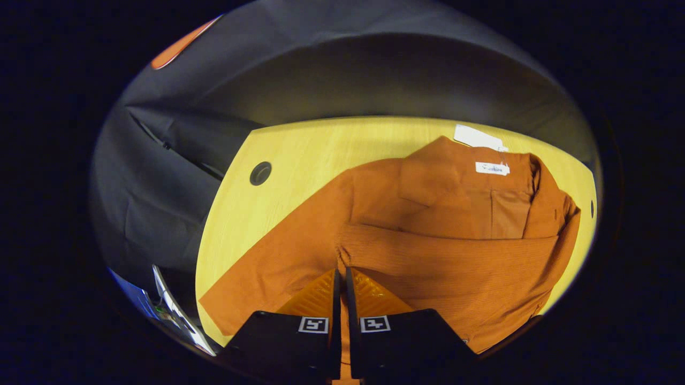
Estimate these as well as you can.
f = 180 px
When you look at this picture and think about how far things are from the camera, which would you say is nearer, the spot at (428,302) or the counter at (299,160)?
The spot at (428,302)

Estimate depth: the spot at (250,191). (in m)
About 0.296 m

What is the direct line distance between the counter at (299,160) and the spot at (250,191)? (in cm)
About 11.8 cm

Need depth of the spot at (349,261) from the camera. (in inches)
About 6.5 in

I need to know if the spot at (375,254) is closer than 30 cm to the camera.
Yes

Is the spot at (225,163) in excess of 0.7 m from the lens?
No

